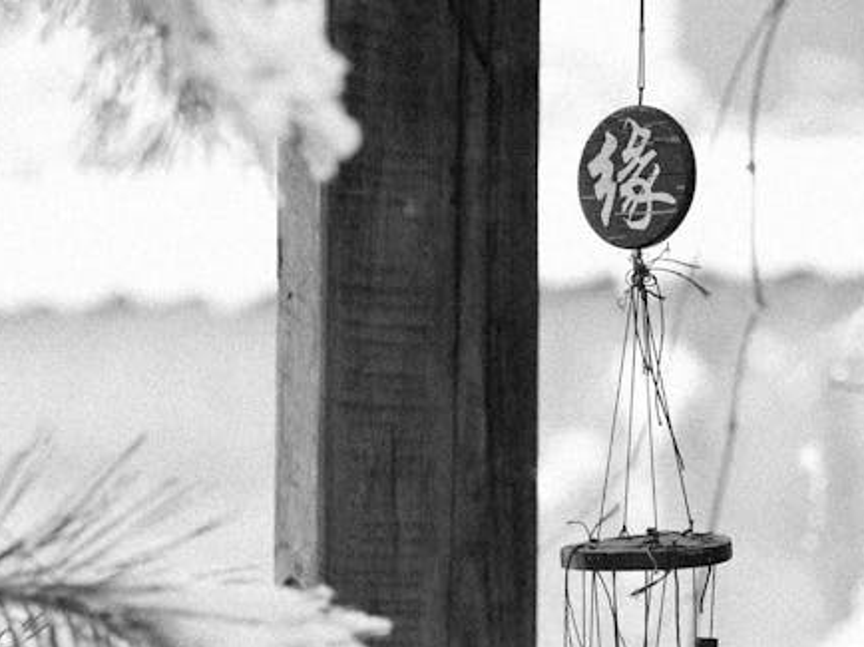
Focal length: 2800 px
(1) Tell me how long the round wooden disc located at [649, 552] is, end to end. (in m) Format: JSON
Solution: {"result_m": 0.08}
